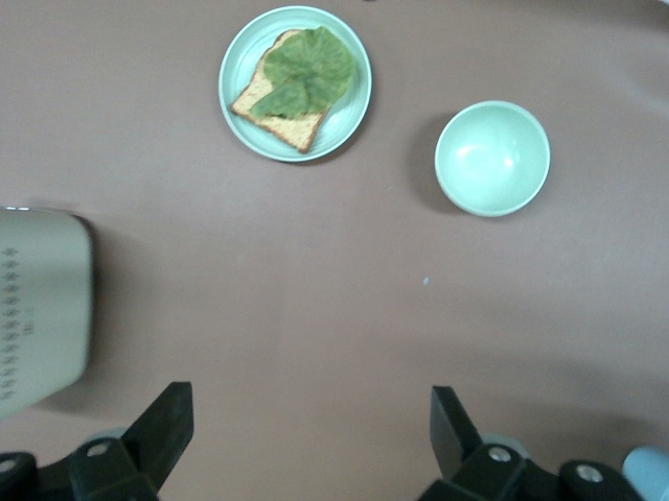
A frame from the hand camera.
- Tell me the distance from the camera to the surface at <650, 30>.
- 511 mm
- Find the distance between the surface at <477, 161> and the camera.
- 525 mm
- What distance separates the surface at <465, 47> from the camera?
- 528 mm
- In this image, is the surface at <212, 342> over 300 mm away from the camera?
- yep
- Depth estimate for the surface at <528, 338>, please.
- 542 mm
